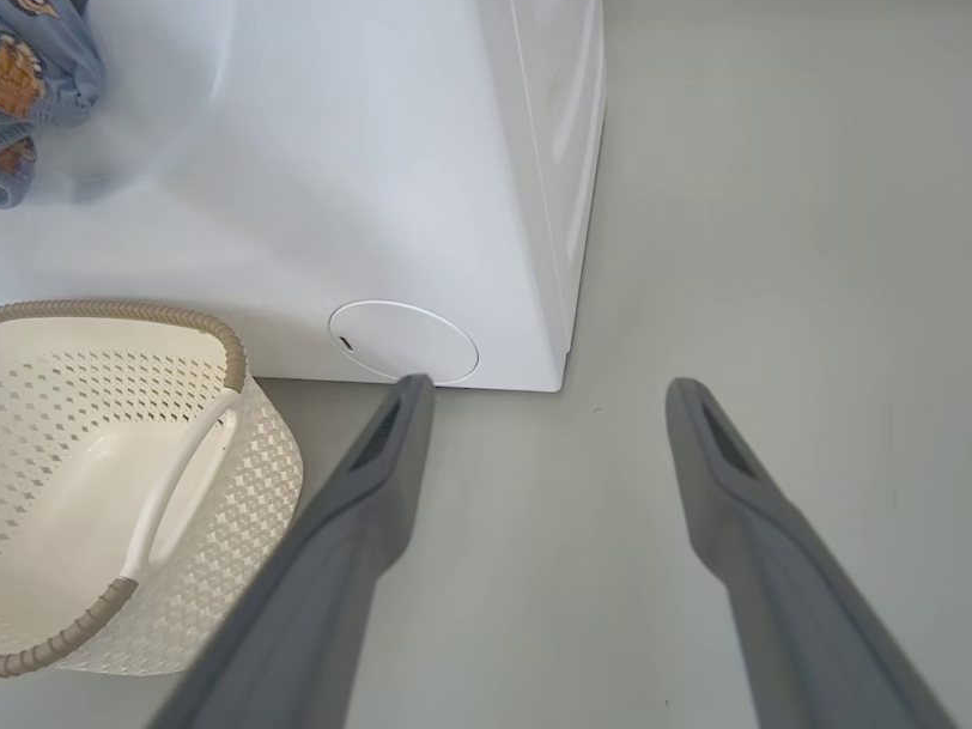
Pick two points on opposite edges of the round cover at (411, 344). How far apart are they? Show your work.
Physical size ~ 10.5 cm
Opposite edges: (328, 320), (476, 364)
Apparent size = sqrt((476 - 328)**2 + (364 - 320)**2) = 154 px
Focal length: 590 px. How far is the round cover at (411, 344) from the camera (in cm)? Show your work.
Distance from the camera = focal length * physical size / apparent size = 590 * 10.5 / 154 = 40.2 cm
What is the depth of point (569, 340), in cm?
44.6
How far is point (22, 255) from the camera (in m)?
0.396
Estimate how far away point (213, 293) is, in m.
0.393
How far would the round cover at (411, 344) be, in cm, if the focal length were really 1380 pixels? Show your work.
Distance from the camera = focal length * physical size / apparent size = 1380 * 10.5 / 154 = 94.1 cm
